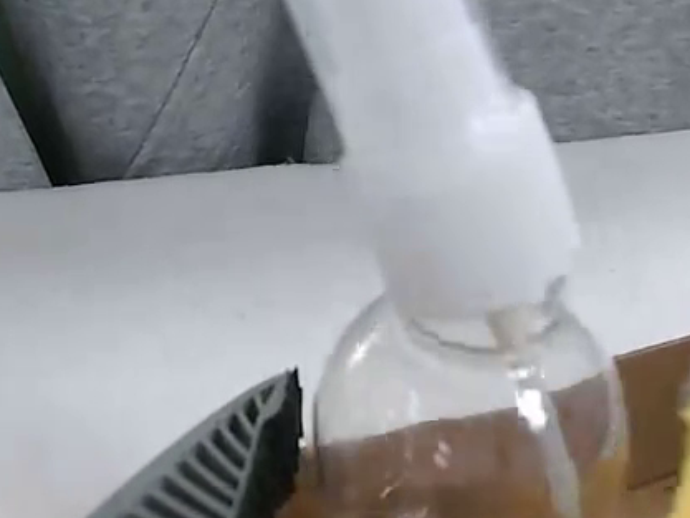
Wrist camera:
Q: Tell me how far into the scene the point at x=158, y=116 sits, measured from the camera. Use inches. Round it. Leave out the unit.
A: 13
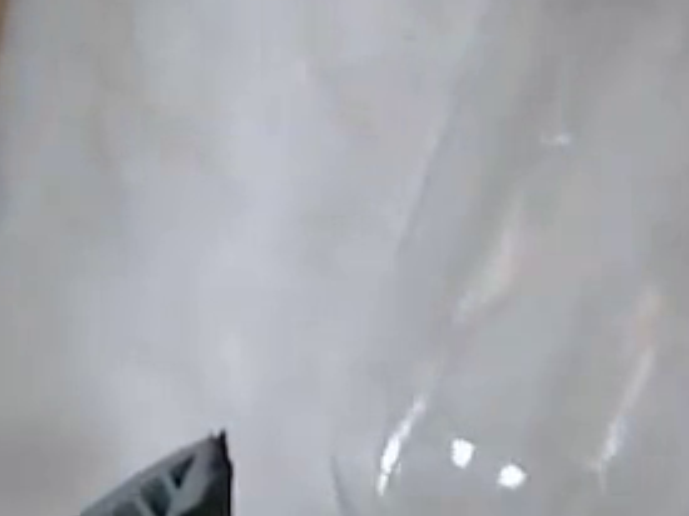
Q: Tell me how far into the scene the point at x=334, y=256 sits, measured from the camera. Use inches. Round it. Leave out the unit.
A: 6
